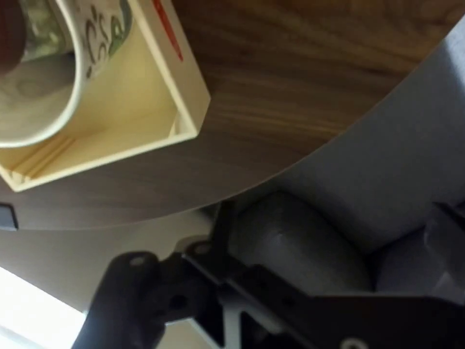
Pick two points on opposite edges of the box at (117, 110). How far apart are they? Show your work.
Physical span ≈ 13.4 cm
Edges: (42, 183), (188, 43)
Span in pixels = √((188 - 42)² + (183 - 43)²) = 202 px
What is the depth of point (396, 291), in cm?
107.0
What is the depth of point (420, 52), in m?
0.25
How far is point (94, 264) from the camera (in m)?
0.73
